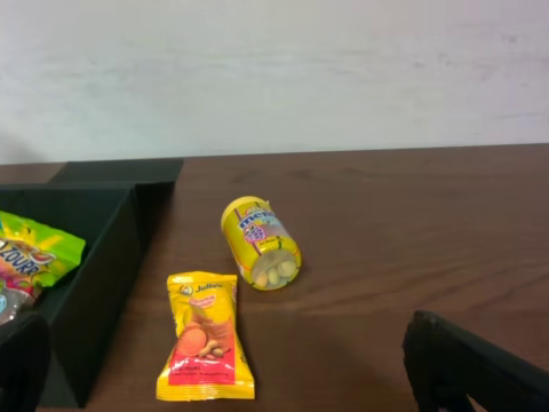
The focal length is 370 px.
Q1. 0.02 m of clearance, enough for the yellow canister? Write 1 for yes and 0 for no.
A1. 0

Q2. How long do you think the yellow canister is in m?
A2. 0.095 m

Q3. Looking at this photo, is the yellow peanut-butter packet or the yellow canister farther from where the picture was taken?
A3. the yellow canister

